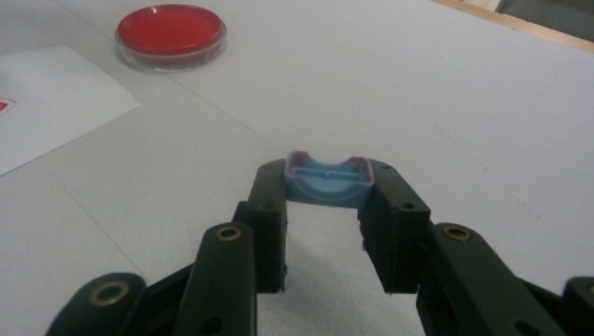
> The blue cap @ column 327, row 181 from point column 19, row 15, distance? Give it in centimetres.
It's about 31.7 cm.
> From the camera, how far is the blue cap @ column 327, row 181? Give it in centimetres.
The blue cap @ column 327, row 181 sits about 7.8 cm away.
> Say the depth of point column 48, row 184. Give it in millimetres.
Maybe 146 mm.
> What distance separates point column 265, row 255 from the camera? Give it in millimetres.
The depth is 65 mm.
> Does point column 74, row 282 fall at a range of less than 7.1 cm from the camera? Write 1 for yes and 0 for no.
0
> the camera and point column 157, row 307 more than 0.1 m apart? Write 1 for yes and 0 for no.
0
